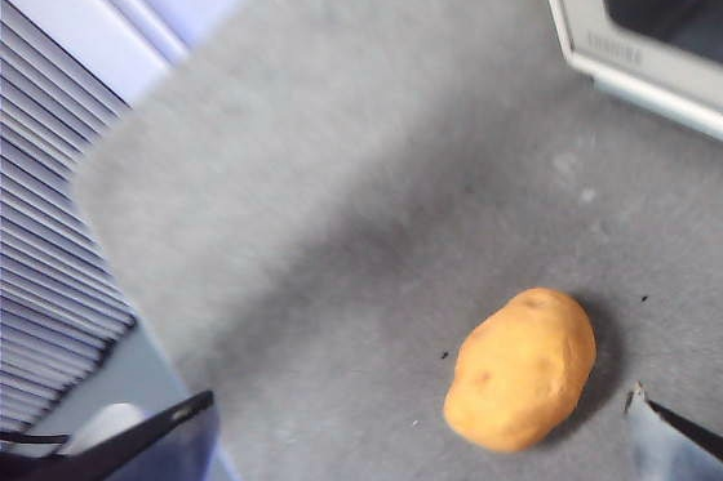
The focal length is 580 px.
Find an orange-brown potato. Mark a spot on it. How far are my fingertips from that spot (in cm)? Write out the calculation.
Where the fingertips would meet: at (423, 406), depth ~ 13.4 cm
Orange-brown potato: at (522, 366), depth ~ 28.5 cm
Forward = object depth - fingertip depth = 28.5 - 13.4 = 15.1 cm
Right of the fingertips ~ 4.9 cm
Down from the fingertips ~ 1.0 cm
Distance = sqrt(forward**2 + right**2 + down**2) = sqrt(15.1**2 + 4.9**2 + 1.0**2) = 15.9 cm
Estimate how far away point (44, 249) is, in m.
1.311
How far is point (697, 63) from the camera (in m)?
0.306
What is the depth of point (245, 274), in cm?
45.5
